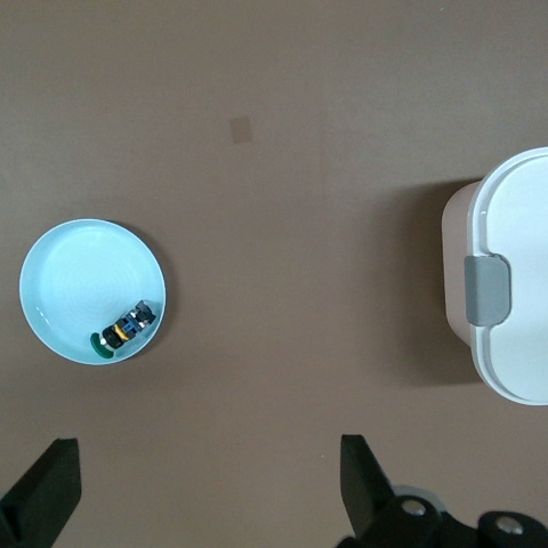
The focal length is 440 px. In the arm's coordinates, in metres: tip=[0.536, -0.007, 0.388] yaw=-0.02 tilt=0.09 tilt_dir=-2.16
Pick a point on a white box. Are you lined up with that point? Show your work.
White box: at (545, 287)
Where the gripper would land: (248, 276)
Offset right in the image ≈ 0.267 m
Offset up in the image ≈ 0.011 m (measured parallel to the ground, though from here the point appears below the landing spot)
Image right, in the arm's axes = (cos(yaw), sin(yaw)) = (cos(-0.02), sin(-0.02)) = (1.000, -0.020)
Image up, in the arm's axes = (-sin(yaw), cos(yaw)) = (0.020, 1.000)
Move = offset right × image right + offset up × image up = 0.267 × (1.000, -0.020) + 0.011 × (0.020, 1.000) = (0.267, 0.006) m
Goal = tip + move = (0.536, -0.007) + (0.267, 0.006) = (0.803, -0.001) m
Length of the move = √(0.267² + 0.006²) = 0.267 m
Lined up (within 0.02 m)? 0.267 ≥ 0.02, so no
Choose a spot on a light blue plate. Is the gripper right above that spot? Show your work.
Light blue plate: at (78, 280)
Where the gripper would land: (248, 276)
Offset right in the image ≈ -0.218 m
Offset up in the image ≈ -0.001 m
Image right, in the arm's axes = (cos(yaw), sin(yaw)) = (cos(-0.02), sin(-0.02)) = (1.000, -0.020)
Image up, in the arm's axes = (-sin(yaw), cos(yaw)) = (0.020, 1.000)
Move = offset right × image right + offset up × image up = -0.218 × (1.000, -0.020) + (-0.001) × (0.020, 1.000) = (-0.218, 0.003) m
Goal = tip + move = (0.536, -0.007) + (-0.218, 0.003) = (0.318, -0.004) m
Length of the move = √((-0.218)² + 0.003²) = 0.218 m
Lined up (within 0.02 m)? 0.218 ≥ 0.02, so no
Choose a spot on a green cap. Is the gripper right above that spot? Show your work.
Green cap: at (121, 331)
Where the gripper would land: (248, 276)
Offset right in the image ≈ -0.153 m
Offset up in the image ≈ -0.058 m
Image right, in the arm's axes = (cos(yaw), sin(yaw)) = (cos(-0.02), sin(-0.02)) = (1.000, -0.020)
Image up, in the arm's axes = (-sin(yaw), cos(yaw)) = (0.020, 1.000)
Move = offset right × image right + offset up × image up = -0.153 × (1.000, -0.020) + (-0.058) × (0.020, 1.000) = (-0.154, -0.055) m
Goal = tip + move = (0.536, -0.007) + (-0.154, -0.055) = (0.382, -0.062) m
Length of the move = √((-0.154)² + (-0.055)²) = 0.164 m
Lined up (within 0.02 m)? 0.164 ≥ 0.02, so no
